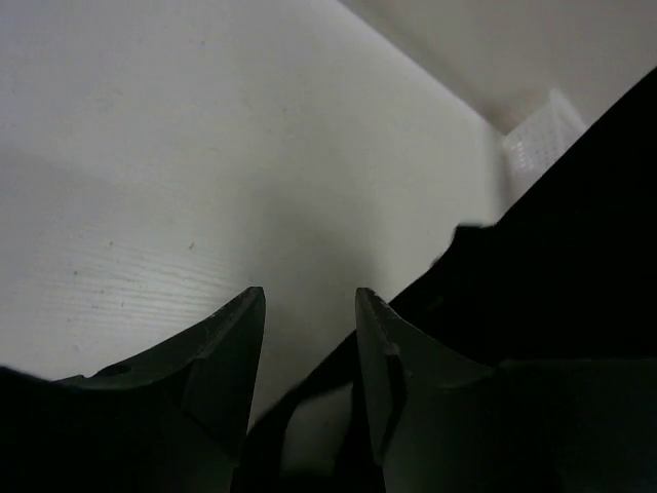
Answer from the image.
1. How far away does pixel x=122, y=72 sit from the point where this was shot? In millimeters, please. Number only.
297
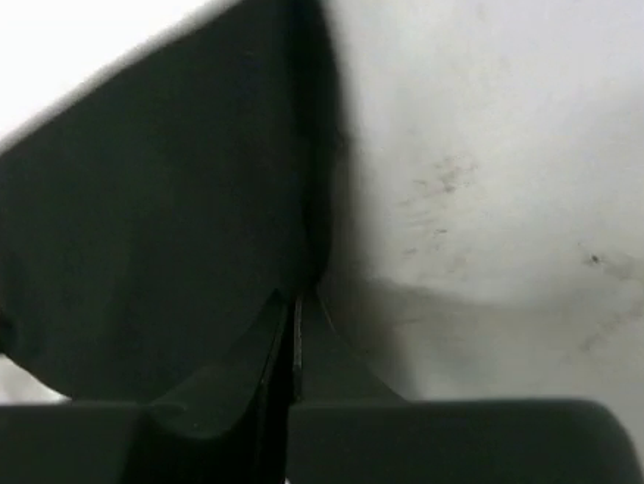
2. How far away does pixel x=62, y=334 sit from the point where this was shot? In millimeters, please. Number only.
330
